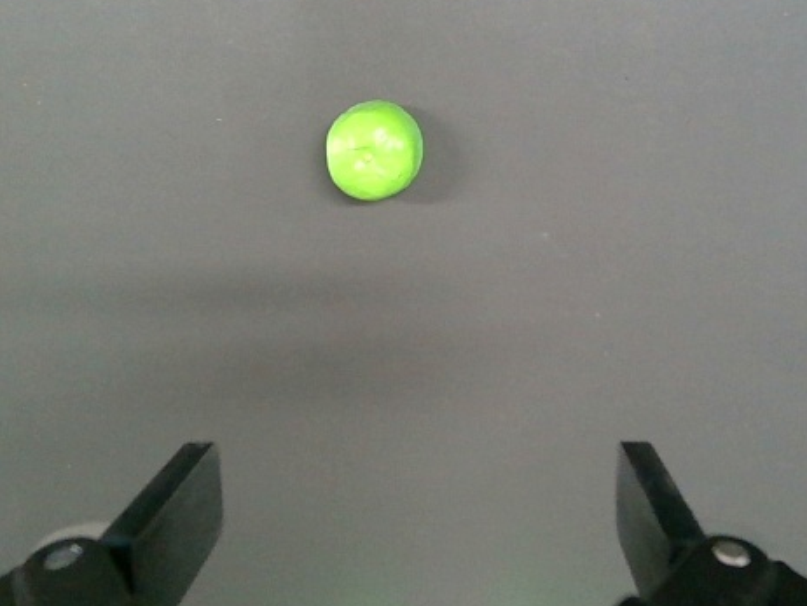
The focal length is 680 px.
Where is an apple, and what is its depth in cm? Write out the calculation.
Location: (372, 149)
Endpoints: (374, 100), (374, 201)
Size in pixels = 201 - 100 = 101 px
Actual size: about 7.7 cm
Depth = focal length * actual size / size in pixels = 680 * 7.7 / 101 = 51.8 cm
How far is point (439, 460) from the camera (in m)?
0.63
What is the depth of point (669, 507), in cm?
11.9
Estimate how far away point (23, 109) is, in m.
0.56
